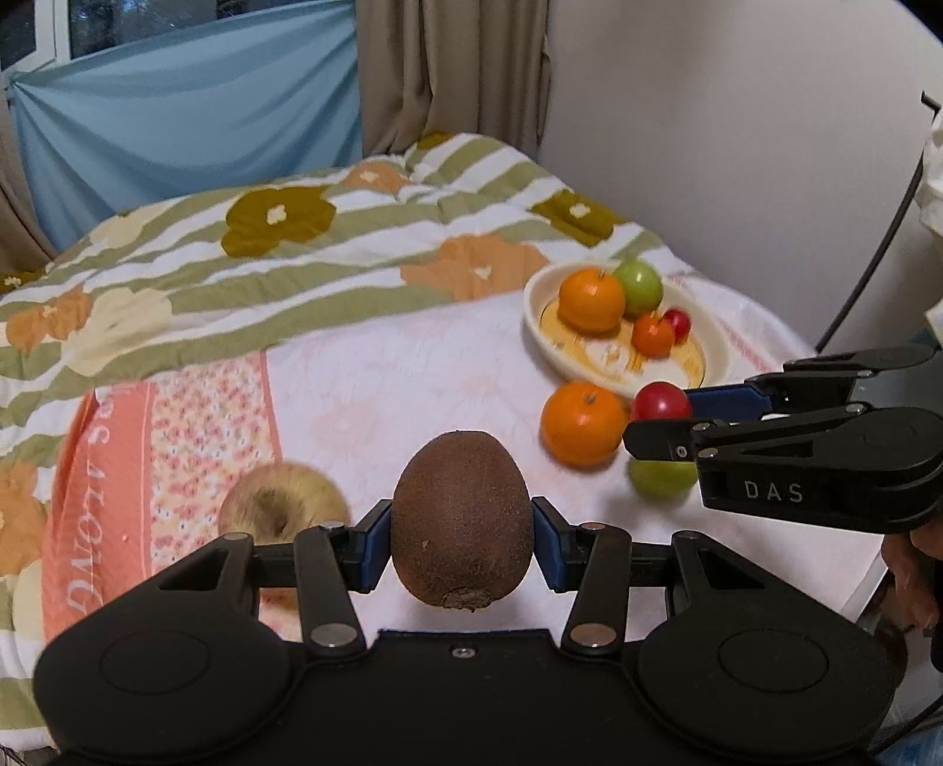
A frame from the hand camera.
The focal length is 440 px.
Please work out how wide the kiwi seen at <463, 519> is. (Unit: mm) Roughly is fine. about 44 mm
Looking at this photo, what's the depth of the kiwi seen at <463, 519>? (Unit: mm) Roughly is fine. about 126 mm
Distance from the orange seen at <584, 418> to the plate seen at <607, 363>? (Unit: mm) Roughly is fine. about 109 mm
